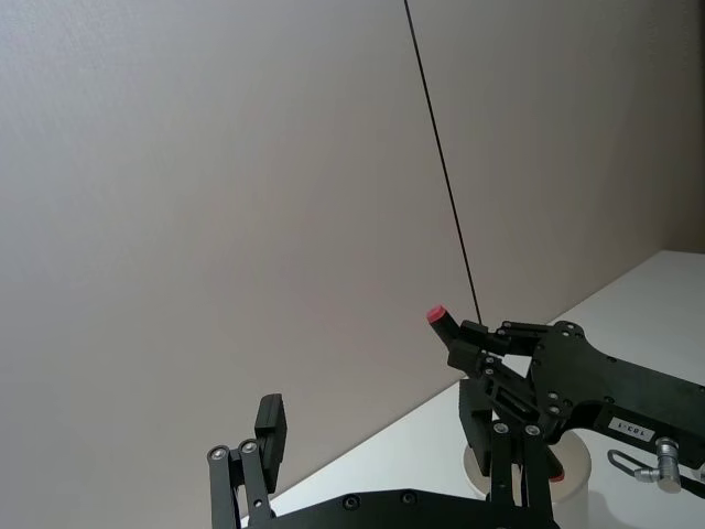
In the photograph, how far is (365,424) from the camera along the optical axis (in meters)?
0.550

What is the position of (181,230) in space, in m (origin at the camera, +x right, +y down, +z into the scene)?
(-0.167, -0.026, 0.418)

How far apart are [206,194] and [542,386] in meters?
0.336

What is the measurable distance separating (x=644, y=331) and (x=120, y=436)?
658 millimetres

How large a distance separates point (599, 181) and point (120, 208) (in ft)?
2.209

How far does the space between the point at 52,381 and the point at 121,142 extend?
22.3cm

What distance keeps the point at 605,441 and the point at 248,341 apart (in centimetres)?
38.5

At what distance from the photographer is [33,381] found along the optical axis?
37.8 centimetres

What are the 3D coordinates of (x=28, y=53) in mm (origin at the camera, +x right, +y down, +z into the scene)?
(-262, -164, 345)

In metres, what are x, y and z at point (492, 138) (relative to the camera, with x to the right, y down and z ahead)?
(0.184, -0.159, 0.574)

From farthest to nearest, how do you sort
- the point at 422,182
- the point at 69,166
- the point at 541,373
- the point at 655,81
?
the point at 655,81, the point at 422,182, the point at 69,166, the point at 541,373

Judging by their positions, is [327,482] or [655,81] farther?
[655,81]

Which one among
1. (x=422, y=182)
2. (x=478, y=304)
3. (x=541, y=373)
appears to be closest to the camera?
(x=541, y=373)

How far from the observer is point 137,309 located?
409 millimetres

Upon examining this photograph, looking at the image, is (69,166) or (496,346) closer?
(496,346)

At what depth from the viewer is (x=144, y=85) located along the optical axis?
1.265 feet

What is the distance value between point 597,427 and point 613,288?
56.4 centimetres

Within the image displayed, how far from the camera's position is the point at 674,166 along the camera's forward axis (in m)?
0.770

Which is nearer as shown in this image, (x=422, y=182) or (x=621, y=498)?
(x=621, y=498)

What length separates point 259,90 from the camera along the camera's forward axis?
43.2cm

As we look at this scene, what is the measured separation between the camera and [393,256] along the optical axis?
53.3 centimetres

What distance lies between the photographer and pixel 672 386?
241mm

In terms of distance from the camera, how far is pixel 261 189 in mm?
447
